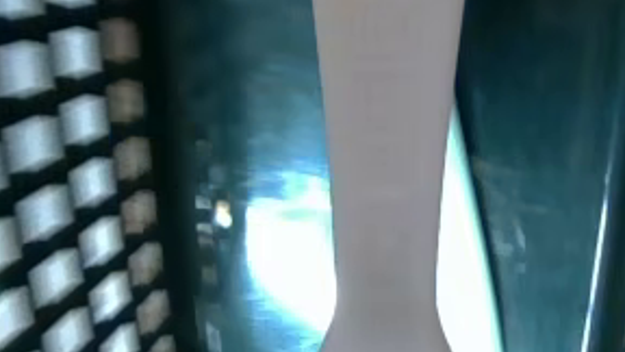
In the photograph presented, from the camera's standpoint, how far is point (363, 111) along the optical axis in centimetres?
7.9

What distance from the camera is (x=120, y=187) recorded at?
0.478 ft

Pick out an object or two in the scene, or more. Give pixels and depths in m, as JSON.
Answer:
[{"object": "white plastic fork", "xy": [387, 181], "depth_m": 0.081}]

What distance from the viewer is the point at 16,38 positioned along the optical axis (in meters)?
0.117

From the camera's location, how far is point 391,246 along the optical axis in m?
0.083

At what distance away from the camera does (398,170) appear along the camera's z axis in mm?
81

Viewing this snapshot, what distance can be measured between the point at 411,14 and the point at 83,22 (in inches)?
3.07

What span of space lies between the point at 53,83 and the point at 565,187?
10.5cm

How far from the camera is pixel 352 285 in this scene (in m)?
0.086

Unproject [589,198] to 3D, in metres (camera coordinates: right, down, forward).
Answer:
(0.061, 0.005, 0.151)

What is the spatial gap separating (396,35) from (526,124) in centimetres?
8.2

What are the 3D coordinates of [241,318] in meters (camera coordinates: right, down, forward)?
(-0.017, 0.036, 0.179)

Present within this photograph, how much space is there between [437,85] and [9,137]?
7.3cm

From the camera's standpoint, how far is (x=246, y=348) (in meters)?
0.182

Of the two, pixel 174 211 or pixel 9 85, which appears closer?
pixel 9 85

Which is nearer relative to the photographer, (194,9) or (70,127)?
(70,127)

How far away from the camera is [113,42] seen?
0.142m

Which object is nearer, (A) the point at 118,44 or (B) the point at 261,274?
(A) the point at 118,44
